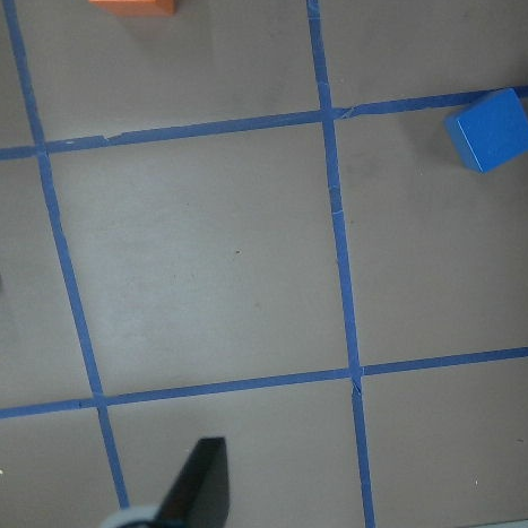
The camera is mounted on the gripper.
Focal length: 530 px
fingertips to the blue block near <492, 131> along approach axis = 10.2 inches.
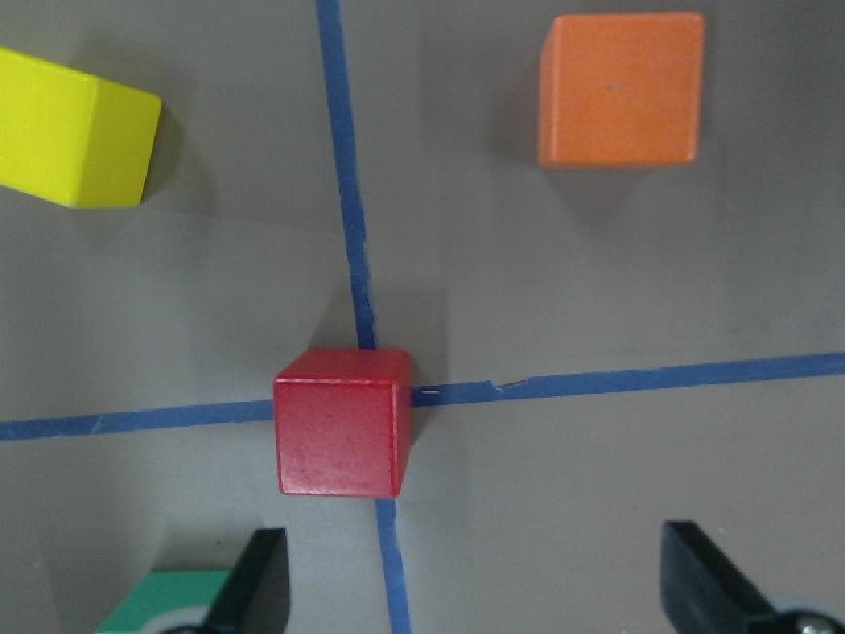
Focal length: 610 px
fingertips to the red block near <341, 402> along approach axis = 2.8 inches.
